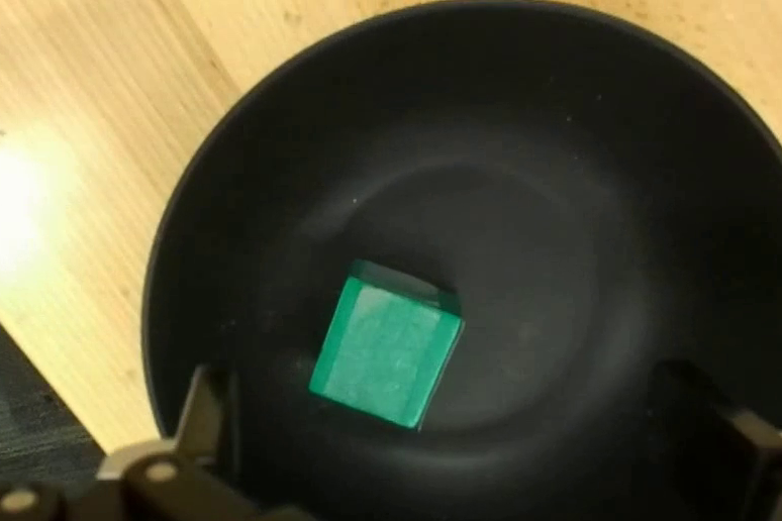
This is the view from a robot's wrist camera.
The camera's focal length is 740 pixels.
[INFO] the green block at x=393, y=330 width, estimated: 3.8cm
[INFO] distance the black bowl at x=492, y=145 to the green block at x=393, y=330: 6.6cm
